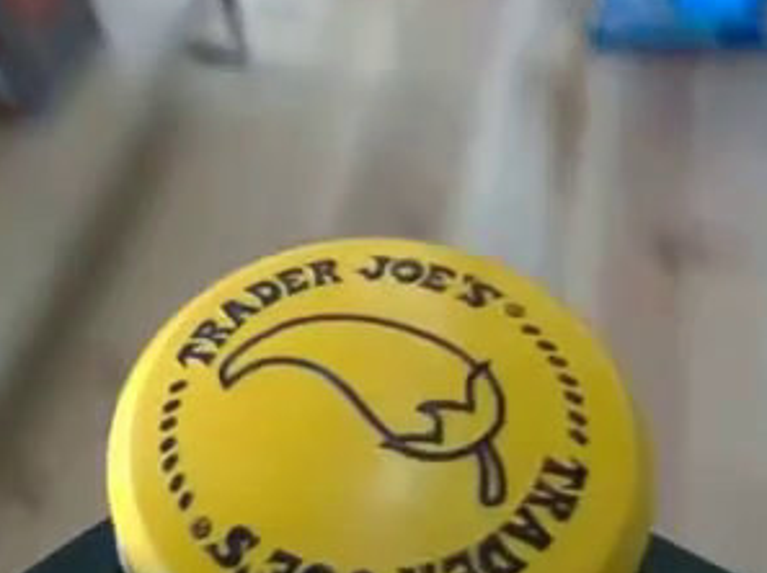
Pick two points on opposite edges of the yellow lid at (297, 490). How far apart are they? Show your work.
Real span ≈ 4.5 cm
Opposite edges: (109, 490), (646, 490)
Apparent span = 646 − 109 = 537 px
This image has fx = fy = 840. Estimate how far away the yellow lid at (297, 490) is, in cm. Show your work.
Distance = focal length × real span / apparent span = 840 × 4.5 / 537 = 7.0 cm
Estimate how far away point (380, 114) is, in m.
0.370
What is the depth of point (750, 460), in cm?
25.4
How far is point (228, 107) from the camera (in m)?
0.388
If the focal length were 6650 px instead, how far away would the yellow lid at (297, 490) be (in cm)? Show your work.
Distance = focal length × real span / apparent span = 6650 × 4.5 / 537 = 55.7 cm
